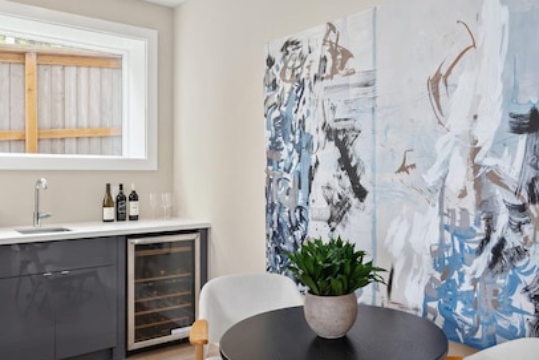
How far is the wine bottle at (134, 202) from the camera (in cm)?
385.2
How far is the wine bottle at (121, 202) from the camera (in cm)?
383.2
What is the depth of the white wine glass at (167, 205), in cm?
400.4
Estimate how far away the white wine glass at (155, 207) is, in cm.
402.0
